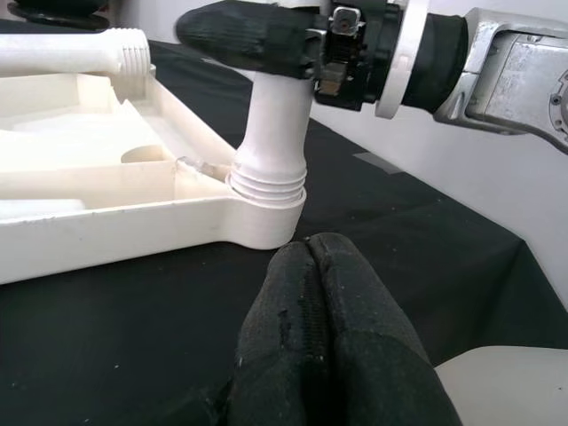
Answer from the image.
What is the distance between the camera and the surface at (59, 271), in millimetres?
Its depth is about 212 mm.

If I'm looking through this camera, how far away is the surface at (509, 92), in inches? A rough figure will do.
7 in.

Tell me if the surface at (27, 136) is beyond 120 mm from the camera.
yes

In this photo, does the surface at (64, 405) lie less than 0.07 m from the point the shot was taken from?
no

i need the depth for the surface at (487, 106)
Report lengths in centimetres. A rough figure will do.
18 cm from the camera.

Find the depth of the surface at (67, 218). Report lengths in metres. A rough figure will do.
The depth is 0.20 m.

